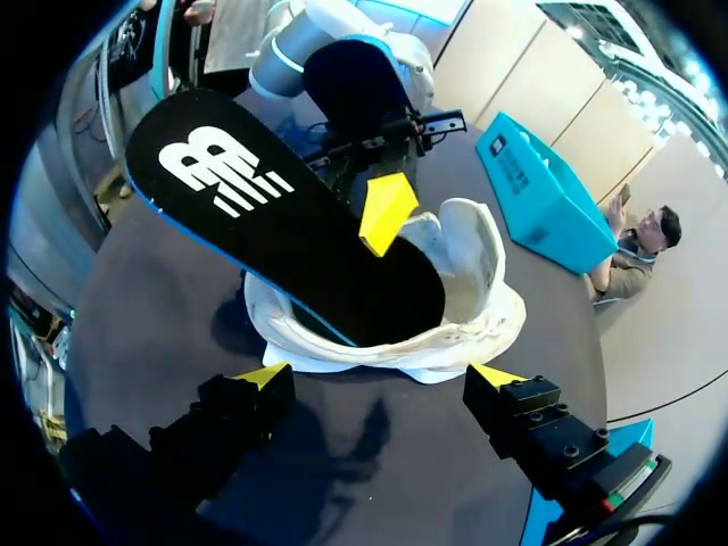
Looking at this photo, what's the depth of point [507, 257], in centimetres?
37.1 centimetres
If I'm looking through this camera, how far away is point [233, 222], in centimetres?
7.1 centimetres
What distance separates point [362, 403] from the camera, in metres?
0.199 metres
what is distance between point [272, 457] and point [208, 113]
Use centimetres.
23.6 centimetres
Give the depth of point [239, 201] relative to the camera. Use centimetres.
7.1 centimetres
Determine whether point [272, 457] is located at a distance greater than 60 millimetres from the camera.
yep
